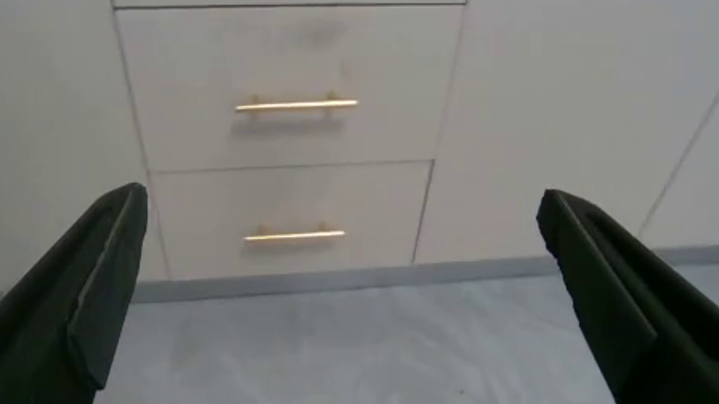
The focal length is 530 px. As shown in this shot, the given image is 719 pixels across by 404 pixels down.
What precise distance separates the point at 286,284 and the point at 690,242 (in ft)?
2.75

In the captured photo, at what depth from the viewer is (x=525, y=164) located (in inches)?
35.01

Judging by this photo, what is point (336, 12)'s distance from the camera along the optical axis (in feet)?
2.13

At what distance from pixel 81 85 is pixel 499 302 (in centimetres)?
78.4

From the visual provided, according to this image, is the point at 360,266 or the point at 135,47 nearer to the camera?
the point at 135,47

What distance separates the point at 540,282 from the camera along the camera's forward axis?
3.428 ft

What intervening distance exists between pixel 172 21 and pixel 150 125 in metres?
0.15

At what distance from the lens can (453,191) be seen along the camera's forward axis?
0.90 m

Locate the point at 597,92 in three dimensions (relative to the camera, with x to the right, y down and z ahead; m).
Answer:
(0.352, -0.163, 0.821)

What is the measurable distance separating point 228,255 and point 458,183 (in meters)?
0.40

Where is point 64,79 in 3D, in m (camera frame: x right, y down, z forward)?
(-0.360, -0.150, 0.610)

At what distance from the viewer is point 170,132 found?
0.70m

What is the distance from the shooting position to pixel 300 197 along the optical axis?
827 mm

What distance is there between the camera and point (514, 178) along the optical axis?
0.91 m

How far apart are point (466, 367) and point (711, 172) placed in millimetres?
572

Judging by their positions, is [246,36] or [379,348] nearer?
[246,36]

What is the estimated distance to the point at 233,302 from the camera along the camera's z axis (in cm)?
91.9

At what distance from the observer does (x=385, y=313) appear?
948 mm

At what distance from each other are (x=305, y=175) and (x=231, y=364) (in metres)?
0.33

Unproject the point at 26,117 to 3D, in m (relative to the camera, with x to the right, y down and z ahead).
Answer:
(-0.424, -0.108, 0.629)
